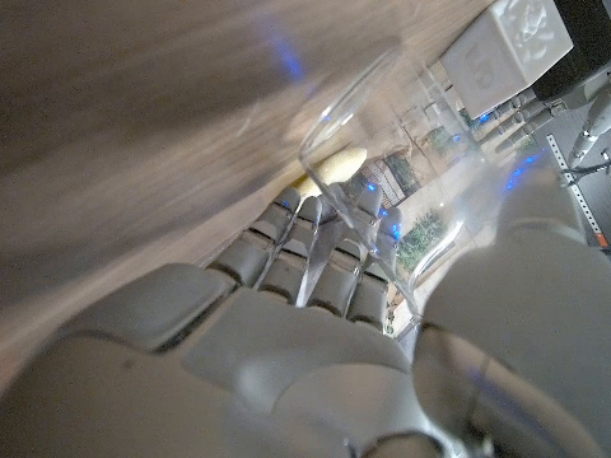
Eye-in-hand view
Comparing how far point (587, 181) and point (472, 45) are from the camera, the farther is point (587, 181).
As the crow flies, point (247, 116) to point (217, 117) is 1.3 centimeters.
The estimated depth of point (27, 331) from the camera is 13.4 centimeters.
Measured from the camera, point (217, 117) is 7.6 centimeters away.
